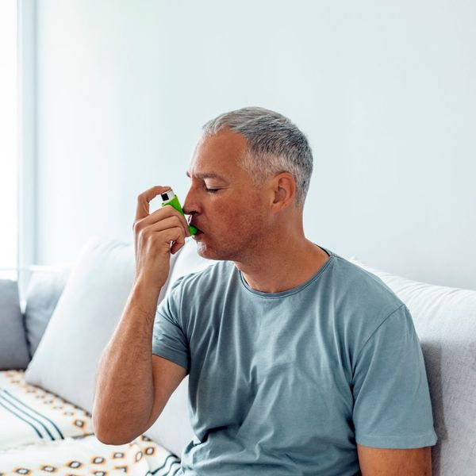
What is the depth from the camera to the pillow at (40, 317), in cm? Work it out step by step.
Edges: (69, 266), (30, 359)
Actual size across the line of sight ~ 38.9 cm
Size in pixels = sqrt((69 - 30)**2 + (359 - 266)**2) = 101 px
Focal length ~ 710 px
Distance from the camera = focal length * actual size / size in pixels = 710 * 38.9 / 101 = 273.5 cm
